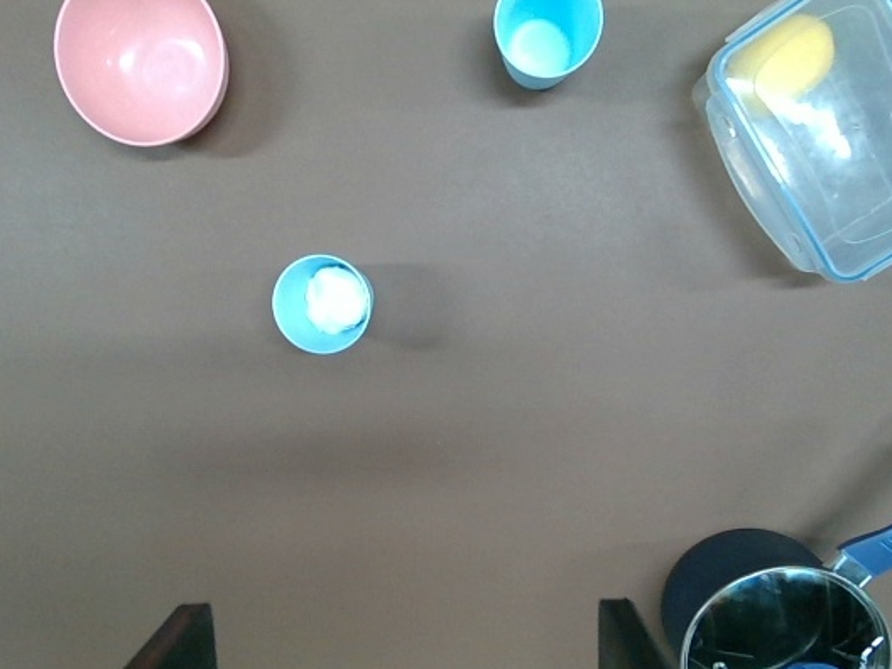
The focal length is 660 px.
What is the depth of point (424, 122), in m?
0.552
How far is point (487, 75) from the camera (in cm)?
54.2
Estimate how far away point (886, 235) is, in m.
0.494
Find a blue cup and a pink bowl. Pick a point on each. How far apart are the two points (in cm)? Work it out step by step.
Blue cup: pixel (321, 299), depth ~ 58.0 cm
Pink bowl: pixel (137, 38), depth ~ 53.3 cm
Offset across the image ~ 25.5 cm
Depth offset = 58.0 - 53.3 = 4.7 cm
Distance = sqrt(offset across the image**2 + depth offset**2) = sqrt(25.5**2 + 4.7**2) = 25.9 cm
